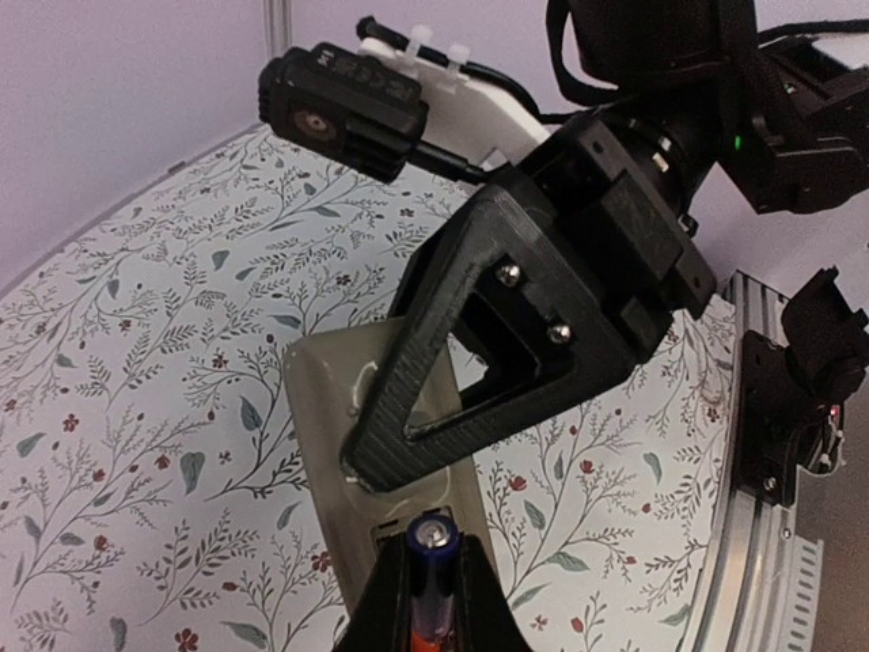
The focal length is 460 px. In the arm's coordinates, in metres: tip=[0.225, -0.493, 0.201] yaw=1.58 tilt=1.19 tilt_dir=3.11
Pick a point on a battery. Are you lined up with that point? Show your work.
Battery: at (432, 535)
Going straight down, the gripper lands at: (432, 559)
Offset right in the picture ≈ -0.001 m
Offset up in the picture ≈ 0.001 m
Picture right, in the arm's axes = (cos(yaw), sin(yaw)) = (cos(1.58), sin(1.58)) = (-0.009, 1.000)
Picture up, in the arm's axes = (-sin(yaw), cos(yaw)) = (-1.000, -0.009)
Move = offset right · picture right + offset up · picture up = -0.001 · (-0.009, 1.000) + 0.001 · (-1.000, -0.009) = (-0.001, -0.001) m
New position = tip + move = (0.225, -0.493) + (-0.001, -0.001) = (0.224, -0.494) m
Length of the move = √((-0.001)² + (-0.001)²) = 0.001 m
Lined up (within 0.02 m)? 0.001 < 0.02, so yes
